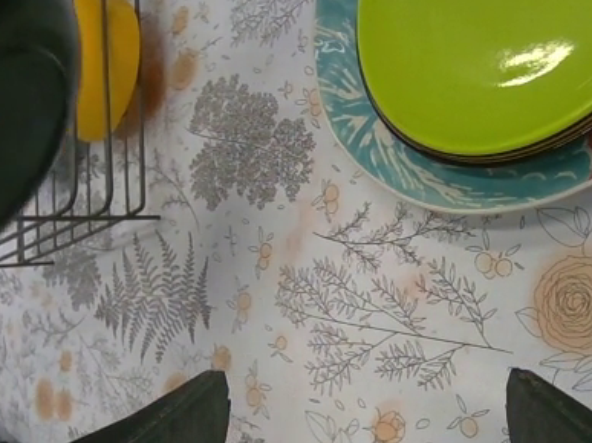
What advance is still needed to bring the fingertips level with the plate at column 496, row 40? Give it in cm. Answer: The plate at column 496, row 40: 14.9 centimetres.
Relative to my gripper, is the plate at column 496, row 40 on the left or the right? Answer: Right, judging by the image.
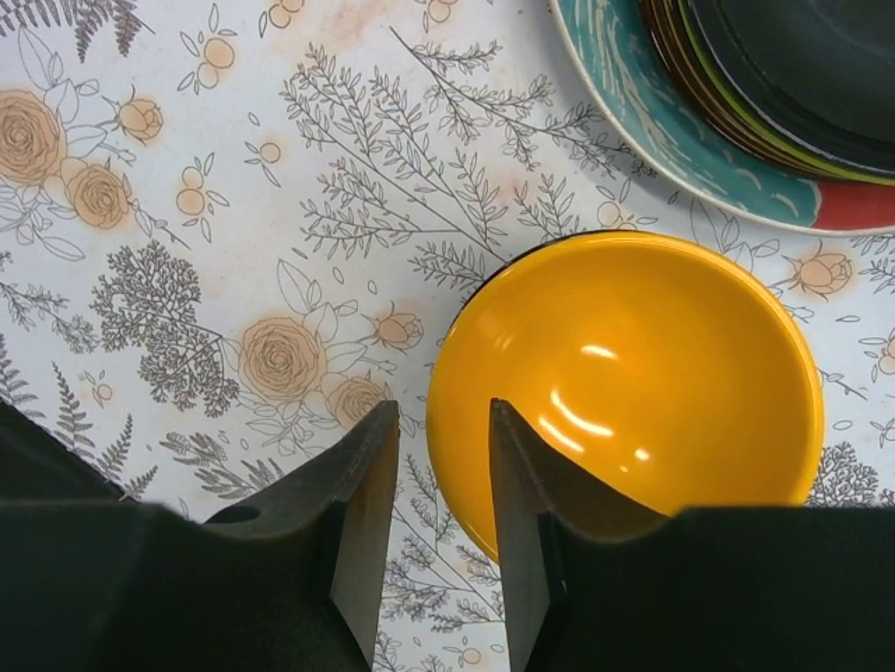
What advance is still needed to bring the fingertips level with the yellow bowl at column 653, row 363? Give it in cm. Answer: The yellow bowl: 3.7 centimetres.
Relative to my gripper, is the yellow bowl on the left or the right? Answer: Right, judging by the image.
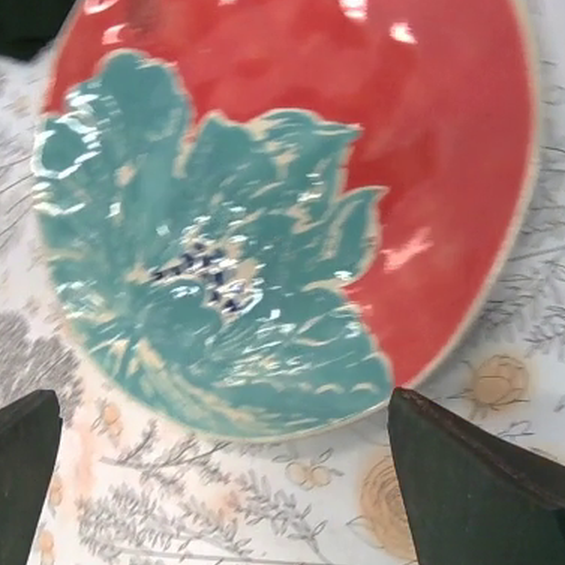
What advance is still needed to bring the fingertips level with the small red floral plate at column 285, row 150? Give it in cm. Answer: The small red floral plate: 11.8 centimetres.
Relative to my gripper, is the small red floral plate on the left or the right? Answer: Right, judging by the image.
